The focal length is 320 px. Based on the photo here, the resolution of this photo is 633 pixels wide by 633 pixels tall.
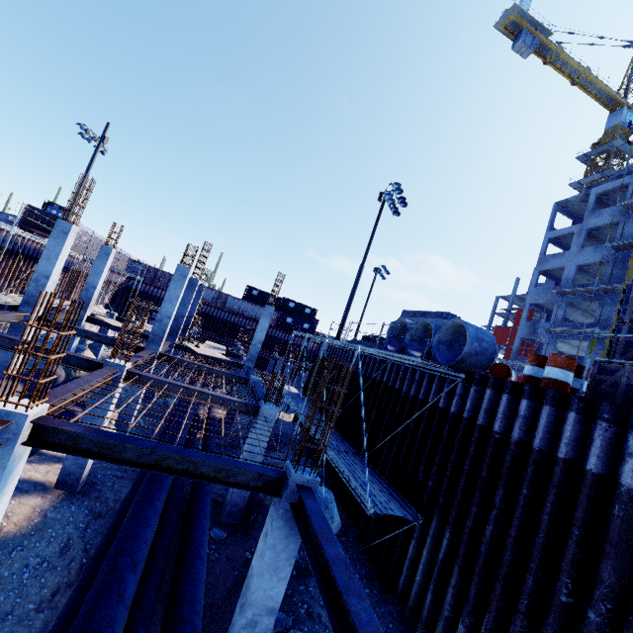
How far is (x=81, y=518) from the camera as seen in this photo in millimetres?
8664

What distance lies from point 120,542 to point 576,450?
341 inches

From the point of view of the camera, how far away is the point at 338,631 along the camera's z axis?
11.7 ft

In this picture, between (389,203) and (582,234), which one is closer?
(389,203)

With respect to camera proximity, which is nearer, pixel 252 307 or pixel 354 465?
pixel 354 465

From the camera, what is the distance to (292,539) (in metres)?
6.03

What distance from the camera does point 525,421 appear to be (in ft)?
22.5

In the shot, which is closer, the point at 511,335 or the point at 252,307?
the point at 252,307

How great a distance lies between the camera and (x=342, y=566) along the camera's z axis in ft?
13.5

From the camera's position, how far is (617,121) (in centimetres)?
4584

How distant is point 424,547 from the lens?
26.6ft

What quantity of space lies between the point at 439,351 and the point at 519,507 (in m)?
5.66

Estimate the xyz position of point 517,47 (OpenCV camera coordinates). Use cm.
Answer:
(2649, -3534, 4166)

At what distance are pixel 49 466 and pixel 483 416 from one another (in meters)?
13.3

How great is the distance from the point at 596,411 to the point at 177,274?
15077 millimetres

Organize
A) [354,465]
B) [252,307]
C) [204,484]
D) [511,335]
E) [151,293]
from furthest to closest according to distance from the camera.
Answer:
[511,335]
[252,307]
[151,293]
[354,465]
[204,484]

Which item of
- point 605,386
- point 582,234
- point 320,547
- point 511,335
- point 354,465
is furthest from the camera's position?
point 511,335

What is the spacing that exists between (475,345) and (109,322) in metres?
18.7

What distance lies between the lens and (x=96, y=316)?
1912 cm

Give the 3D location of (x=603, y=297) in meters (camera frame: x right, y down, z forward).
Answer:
(26.10, -1.75, 28.75)

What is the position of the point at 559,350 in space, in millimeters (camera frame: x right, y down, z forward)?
(28698, 4033, 37406)

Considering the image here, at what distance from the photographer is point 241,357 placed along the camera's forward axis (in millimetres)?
25250

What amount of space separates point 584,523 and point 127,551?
7972 mm
